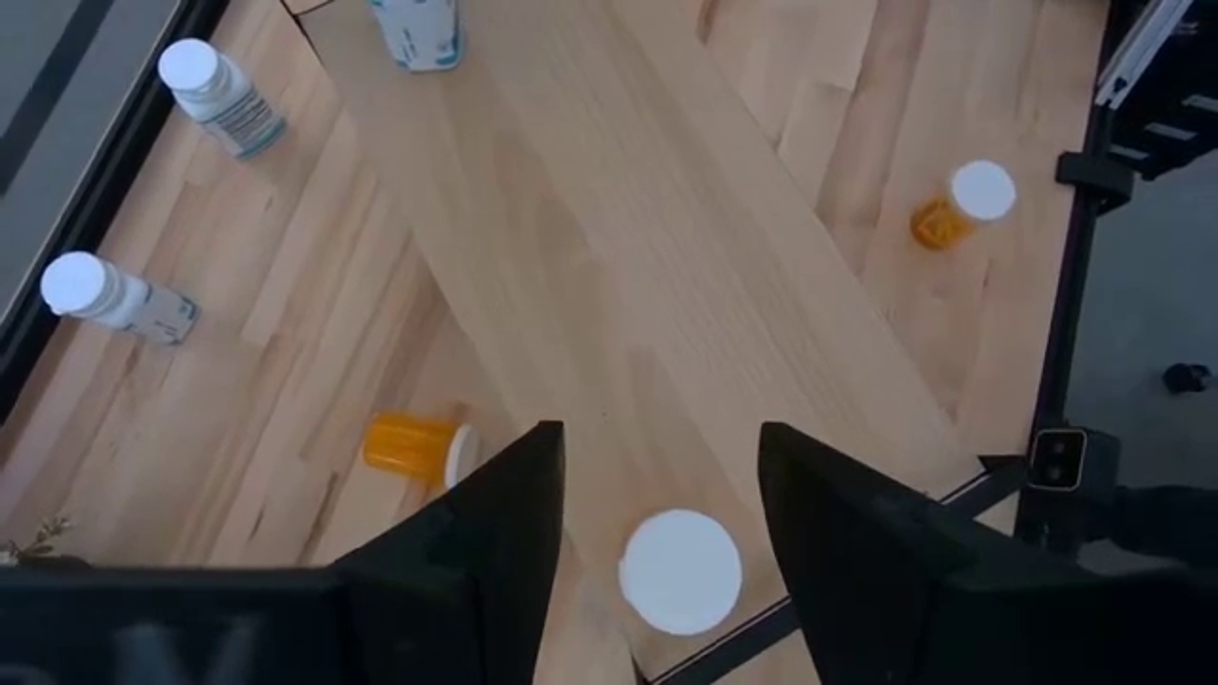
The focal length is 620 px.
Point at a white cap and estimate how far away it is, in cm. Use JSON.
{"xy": [678, 567], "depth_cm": 23.1}
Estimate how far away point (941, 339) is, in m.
0.473
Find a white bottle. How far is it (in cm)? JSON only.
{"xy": [217, 96], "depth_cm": 42.7}
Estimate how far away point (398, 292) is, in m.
0.469
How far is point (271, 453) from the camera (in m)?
0.442
